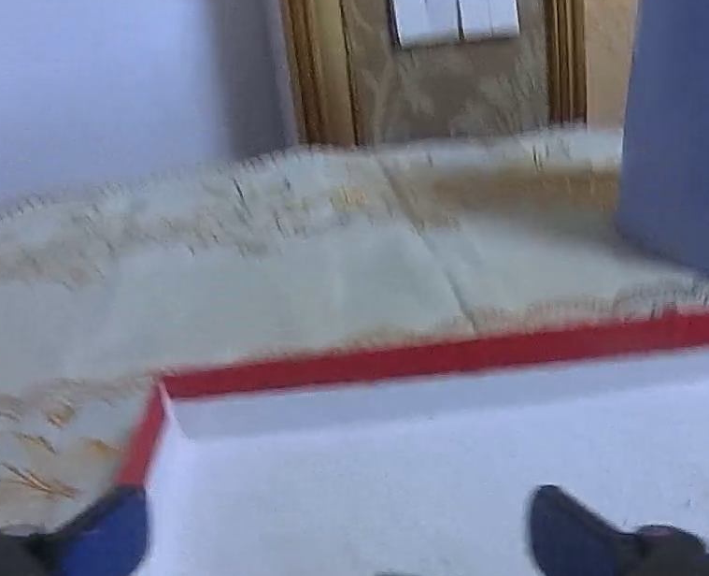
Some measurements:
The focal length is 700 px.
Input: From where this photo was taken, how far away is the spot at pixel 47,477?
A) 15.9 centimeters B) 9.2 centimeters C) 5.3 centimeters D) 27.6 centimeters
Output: D)
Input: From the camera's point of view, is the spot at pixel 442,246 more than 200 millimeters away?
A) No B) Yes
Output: B)
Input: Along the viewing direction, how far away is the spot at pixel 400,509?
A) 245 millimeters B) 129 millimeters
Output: A)
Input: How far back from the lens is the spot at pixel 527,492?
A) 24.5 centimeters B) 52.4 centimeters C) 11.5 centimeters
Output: A)
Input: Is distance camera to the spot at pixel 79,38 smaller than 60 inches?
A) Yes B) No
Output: A)
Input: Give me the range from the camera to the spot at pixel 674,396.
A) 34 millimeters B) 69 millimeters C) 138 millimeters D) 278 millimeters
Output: D)
